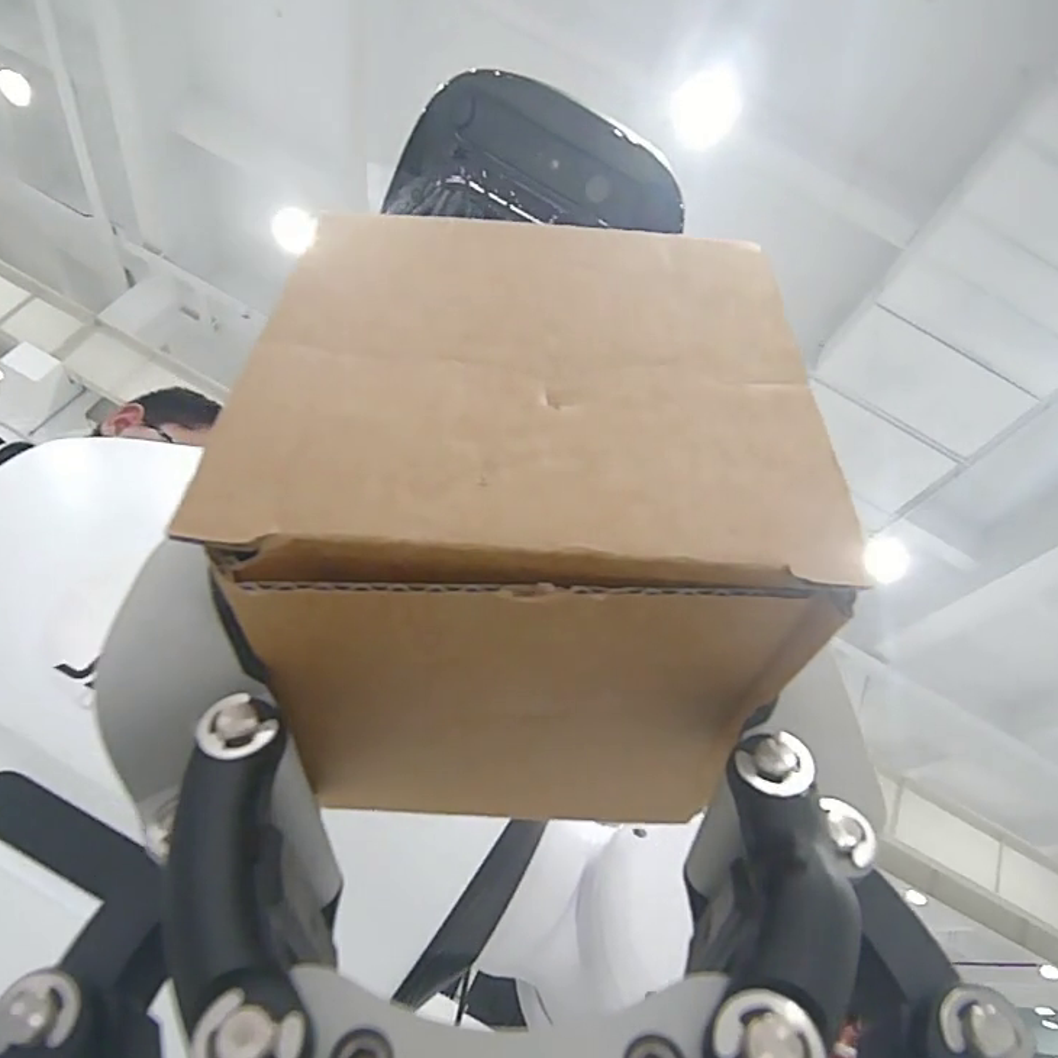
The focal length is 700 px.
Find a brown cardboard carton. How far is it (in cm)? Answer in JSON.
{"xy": [519, 502], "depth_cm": 8.3}
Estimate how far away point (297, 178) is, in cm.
454.4
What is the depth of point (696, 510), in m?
0.083
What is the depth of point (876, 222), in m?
3.550
